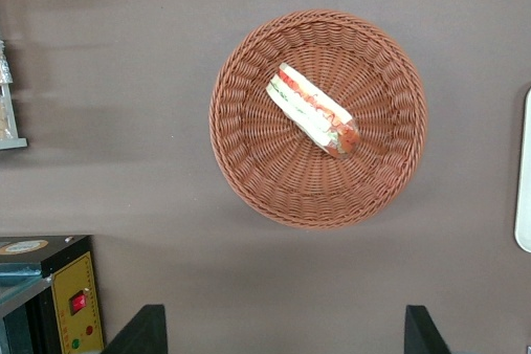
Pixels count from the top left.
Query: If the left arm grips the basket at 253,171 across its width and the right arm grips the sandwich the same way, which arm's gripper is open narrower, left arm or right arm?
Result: Right arm
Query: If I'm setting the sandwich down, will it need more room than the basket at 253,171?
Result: No
